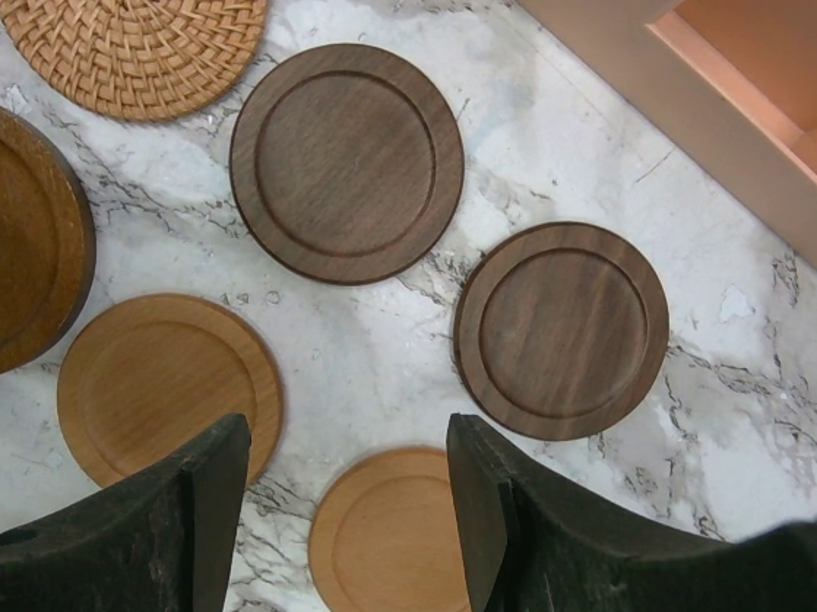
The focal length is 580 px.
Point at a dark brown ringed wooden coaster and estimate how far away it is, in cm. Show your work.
Position in the image: (561, 332)
Endpoints: (526, 434), (595, 227)
Apparent size = sqrt((595 - 526)**2 + (434 - 227)**2) = 218 px
Physical size ~ 8.8 cm
Distance = focal length * physical size / apparent size = 580 * 8.8 / 218 = 23.4 cm
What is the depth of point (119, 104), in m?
0.212
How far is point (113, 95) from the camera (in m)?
0.212
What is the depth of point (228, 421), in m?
0.134
